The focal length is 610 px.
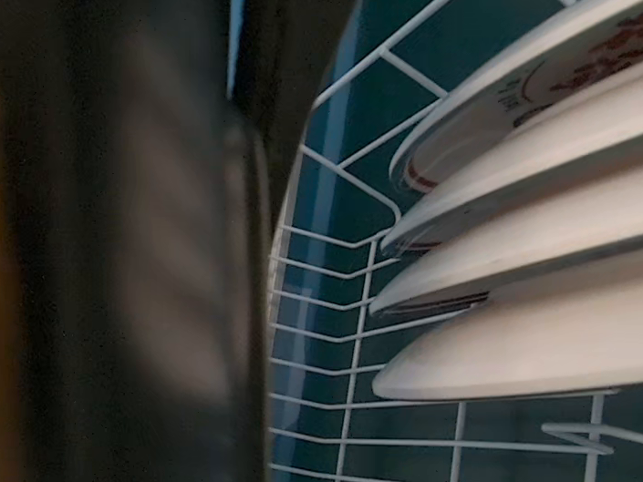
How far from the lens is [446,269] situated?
0.17 meters

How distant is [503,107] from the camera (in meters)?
0.20

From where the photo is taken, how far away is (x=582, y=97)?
0.16 meters

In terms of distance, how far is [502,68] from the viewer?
0.19 m

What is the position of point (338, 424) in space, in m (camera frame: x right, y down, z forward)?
(0.012, 0.133, 0.468)

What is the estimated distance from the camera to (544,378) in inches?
5.25

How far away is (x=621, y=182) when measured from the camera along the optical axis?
0.14 meters

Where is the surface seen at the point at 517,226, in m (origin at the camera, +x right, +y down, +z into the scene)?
(0.044, -0.001, 0.159)

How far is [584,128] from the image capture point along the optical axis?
0.503 feet

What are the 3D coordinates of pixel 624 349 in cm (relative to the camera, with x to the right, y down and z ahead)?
(5.5, 2.0, 12.6)

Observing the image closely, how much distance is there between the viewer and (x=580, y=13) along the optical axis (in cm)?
17.9

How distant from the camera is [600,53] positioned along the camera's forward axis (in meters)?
0.18
